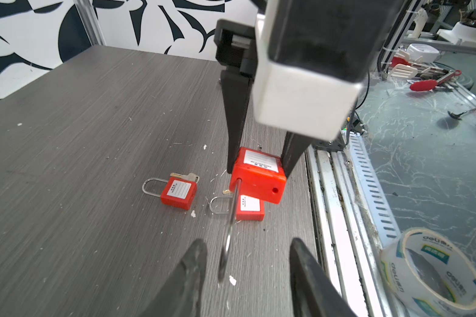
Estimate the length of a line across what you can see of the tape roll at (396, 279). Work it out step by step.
Real span: about 9.8 cm
Edges: (402, 303), (463, 253)
Span in pixels = sqrt((463 - 402)^2 + (303 - 253)^2) = 79 px
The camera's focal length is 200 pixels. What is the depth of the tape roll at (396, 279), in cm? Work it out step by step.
Depth = focal length * real span / span in pixels = 200 * 9.8 / 79 = 24.8 cm
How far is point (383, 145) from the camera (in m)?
0.463
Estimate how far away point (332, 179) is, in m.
0.392
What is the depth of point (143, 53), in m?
0.699
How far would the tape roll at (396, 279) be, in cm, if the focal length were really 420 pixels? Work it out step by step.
Depth = focal length * real span / span in pixels = 420 * 9.8 / 79 = 52.1 cm
